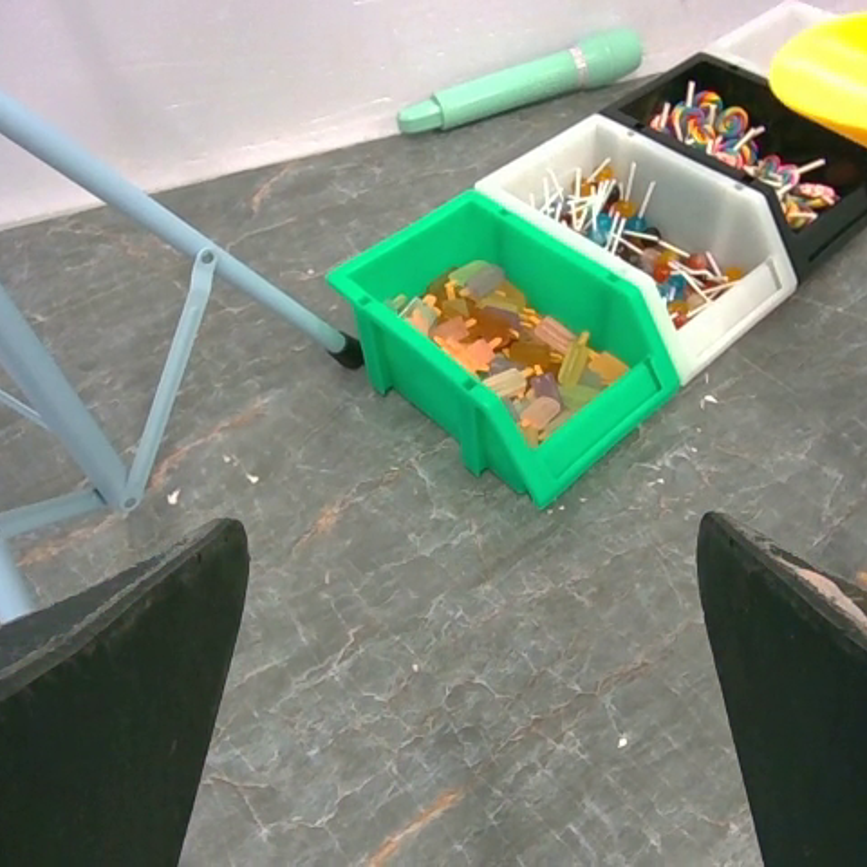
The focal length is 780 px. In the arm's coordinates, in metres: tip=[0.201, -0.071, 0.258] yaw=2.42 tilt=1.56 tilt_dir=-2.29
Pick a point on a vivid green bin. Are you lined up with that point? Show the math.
Vivid green bin: pixel (468, 230)
Where the gripper would land if it went straight down: (505, 831)
Offset right in the picture ≈ -0.014 m
Offset up in the picture ≈ 0.341 m
Picture right, in the arm's axes = (cos(yaw), sin(yaw)) = (cos(2.42), sin(2.42)) = (-0.751, 0.661)
Picture up, in the arm's axes = (-sin(yaw), cos(yaw)) = (-0.661, -0.751)
Move = offset right × picture right + offset up × picture up = -0.014 × (-0.751, 0.661) + 0.341 × (-0.661, -0.751) = (-0.215, -0.265) m
Target = tip + move = (0.201, -0.071) + (-0.215, -0.265) = (-0.014, -0.336) m
Length of the move = √((-0.215)² + (-0.265)²) = 0.341 m
Lined up (within 0.02 m)? 0.341 ≥ 0.02, so no
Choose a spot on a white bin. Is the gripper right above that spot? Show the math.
White bin: pixel (707, 215)
Where the gripper would land if it went straight down: (505, 831)
Offset right in the picture ≈ 0.145 m
Offset up in the picture ≈ 0.361 m
Picture right, in the arm's axes = (cos(yaw), sin(yaw)) = (cos(2.42), sin(2.42)) = (-0.751, 0.661)
Picture up, in the arm's axes = (-sin(yaw), cos(yaw)) = (-0.661, -0.751)
Move = offset right × picture right + offset up × picture up = 0.145 × (-0.751, 0.661) + 0.361 × (-0.661, -0.751) = (-0.348, -0.175) m
Target = tip + move = (0.201, -0.071) + (-0.348, -0.175) = (-0.147, -0.246) m
Length of the move = √((-0.348)² + (-0.175)²) = 0.390 m
Lined up (within 0.02 m)? 0.390 ≥ 0.02, so no
